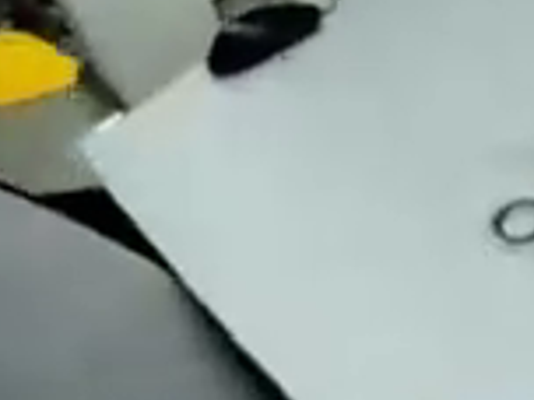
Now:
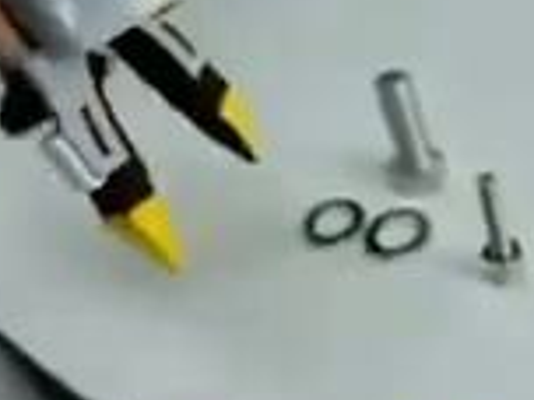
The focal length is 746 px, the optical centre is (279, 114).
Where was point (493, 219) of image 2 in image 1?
out of view
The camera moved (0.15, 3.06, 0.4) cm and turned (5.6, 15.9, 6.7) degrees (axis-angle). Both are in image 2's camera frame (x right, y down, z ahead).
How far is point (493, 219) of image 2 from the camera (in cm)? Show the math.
Match in image 1: out of view, so can't triangulate
Depth by eye ≈ 31.4 cm
